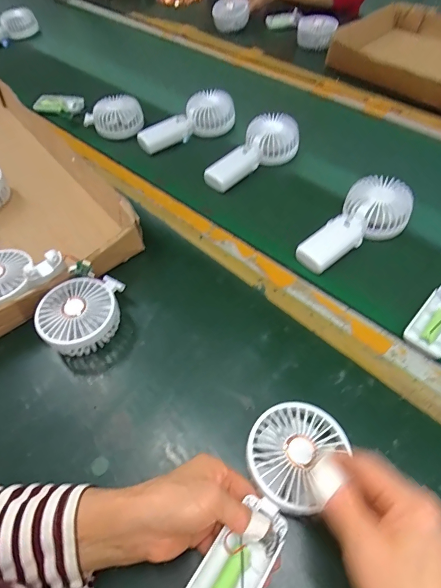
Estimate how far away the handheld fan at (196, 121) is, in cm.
67.3
